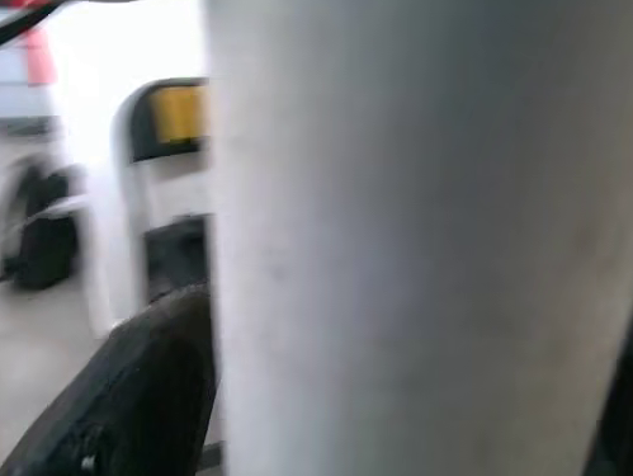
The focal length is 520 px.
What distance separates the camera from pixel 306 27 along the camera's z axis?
0.047m

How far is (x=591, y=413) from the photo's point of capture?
62 millimetres

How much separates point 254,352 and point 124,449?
2.1cm

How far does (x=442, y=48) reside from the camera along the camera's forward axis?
0.043m

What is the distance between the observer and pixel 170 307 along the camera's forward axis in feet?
0.261

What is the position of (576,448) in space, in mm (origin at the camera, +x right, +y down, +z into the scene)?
(33, 26, 62)

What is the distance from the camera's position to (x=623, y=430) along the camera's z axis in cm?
7.2

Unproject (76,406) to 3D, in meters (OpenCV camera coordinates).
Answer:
(-0.029, 0.020, 0.064)

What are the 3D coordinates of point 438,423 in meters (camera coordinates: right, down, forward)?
(0.013, 0.020, 0.055)

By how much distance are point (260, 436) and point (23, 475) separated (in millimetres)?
26

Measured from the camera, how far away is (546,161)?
4.6cm

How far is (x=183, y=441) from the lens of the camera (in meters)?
0.076

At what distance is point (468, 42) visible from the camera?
0.139ft

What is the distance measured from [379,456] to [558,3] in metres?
0.049

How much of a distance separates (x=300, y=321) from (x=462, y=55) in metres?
0.031

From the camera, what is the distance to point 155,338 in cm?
7.2
